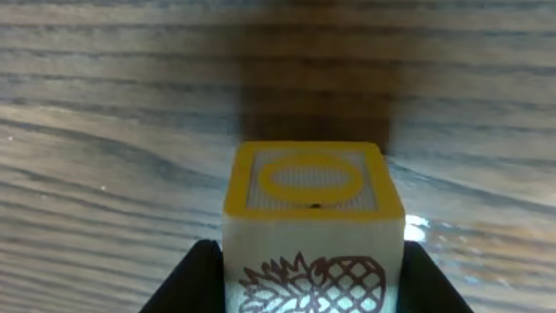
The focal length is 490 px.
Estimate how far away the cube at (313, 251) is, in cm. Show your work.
Actual span: about 3.0 cm
Endpoints: (224, 251), (401, 251)
Span in pixels = 401 - 224 = 177 px
Depth = focal length * actual span / span in pixels = 490 * 3.0 / 177 = 8.3 cm
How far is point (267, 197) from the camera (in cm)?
8.5
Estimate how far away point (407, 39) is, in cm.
10.4
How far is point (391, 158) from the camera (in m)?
0.114
